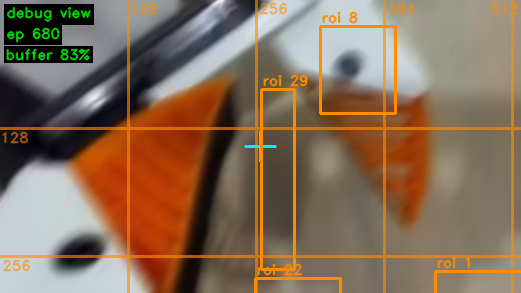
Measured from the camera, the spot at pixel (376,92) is 240mm away.
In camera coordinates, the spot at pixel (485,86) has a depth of 402mm.
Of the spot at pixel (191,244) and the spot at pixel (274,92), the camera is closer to the spot at pixel (191,244).
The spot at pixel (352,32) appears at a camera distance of 239mm.
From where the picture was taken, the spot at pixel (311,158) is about 425mm away.
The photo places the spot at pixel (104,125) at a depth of 250mm.
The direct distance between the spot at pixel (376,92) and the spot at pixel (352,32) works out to 25mm.
